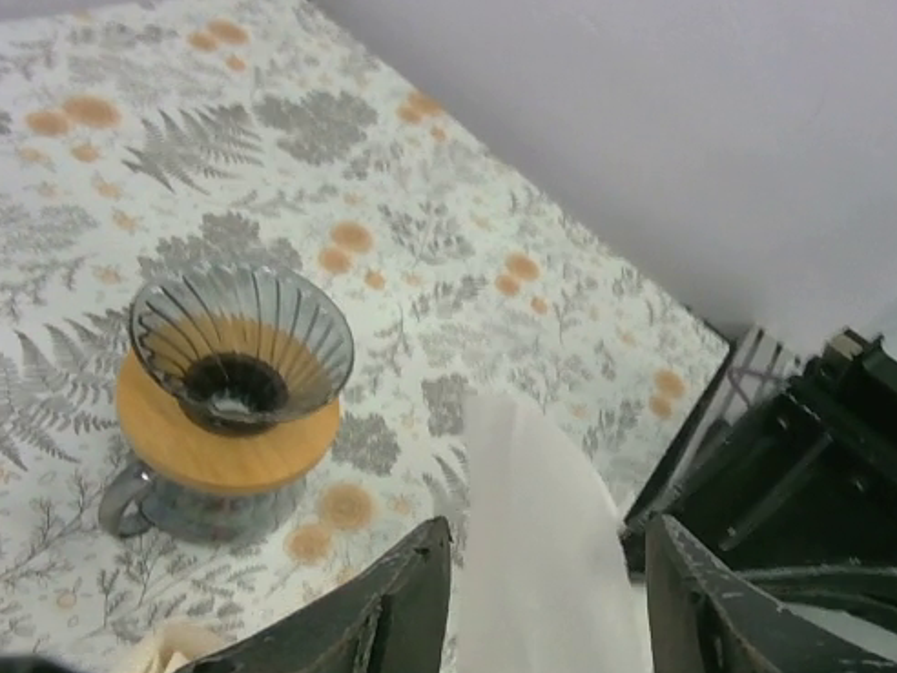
(1) How far ahead of the fingertips is the paper at (553,617), measured along the gripper's pointing direction? Round it.
Solution: 2 cm
